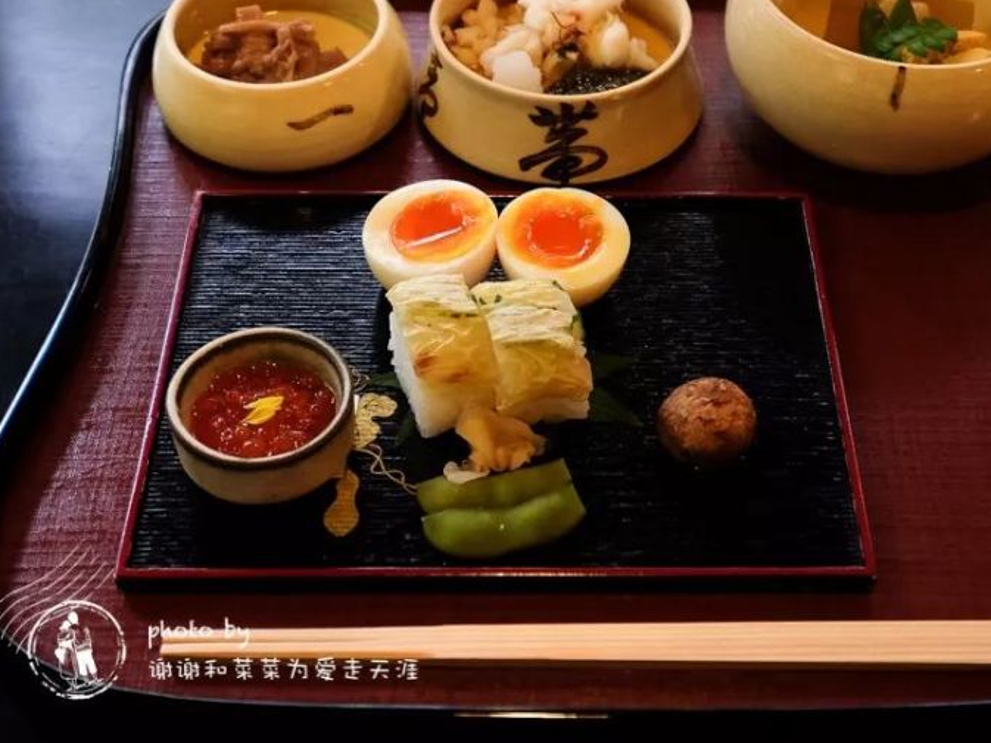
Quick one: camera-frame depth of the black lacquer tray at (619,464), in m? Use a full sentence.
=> From the viewpoint of this photo, the black lacquer tray at (619,464) is 0.581 m away.
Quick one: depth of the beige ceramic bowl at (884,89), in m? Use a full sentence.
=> From the viewpoint of this photo, the beige ceramic bowl at (884,89) is 0.624 m away.
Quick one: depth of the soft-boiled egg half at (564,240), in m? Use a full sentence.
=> From the viewpoint of this photo, the soft-boiled egg half at (564,240) is 0.620 m away.
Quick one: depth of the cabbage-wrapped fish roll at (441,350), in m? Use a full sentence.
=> From the viewpoint of this photo, the cabbage-wrapped fish roll at (441,350) is 0.566 m away.
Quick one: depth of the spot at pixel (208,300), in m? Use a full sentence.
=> From the viewpoint of this photo, the spot at pixel (208,300) is 0.621 m away.
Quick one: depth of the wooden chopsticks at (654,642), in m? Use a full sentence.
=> From the viewpoint of this photo, the wooden chopsticks at (654,642) is 0.536 m away.
